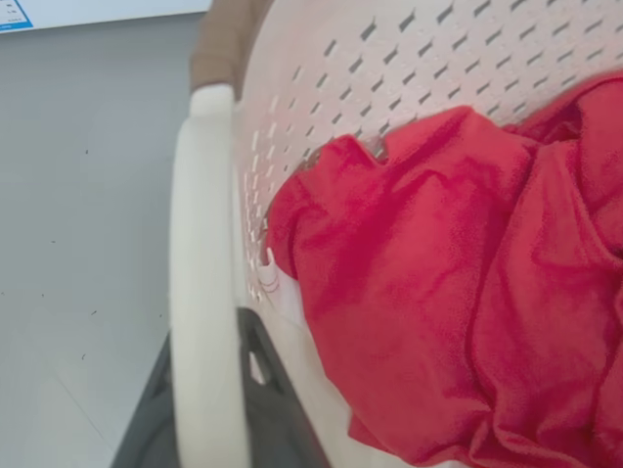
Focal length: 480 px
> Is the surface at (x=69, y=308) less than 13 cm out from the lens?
nope
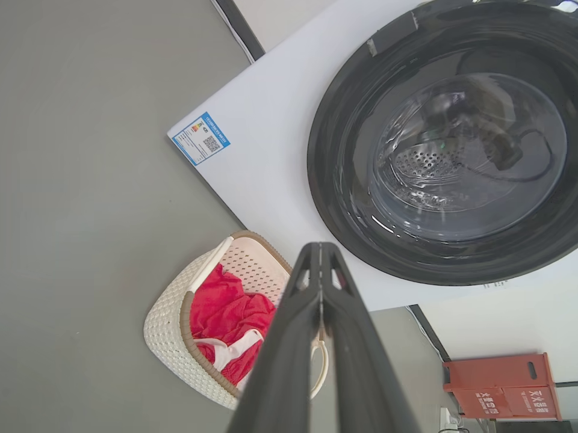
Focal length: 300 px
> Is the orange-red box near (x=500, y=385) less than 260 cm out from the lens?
yep
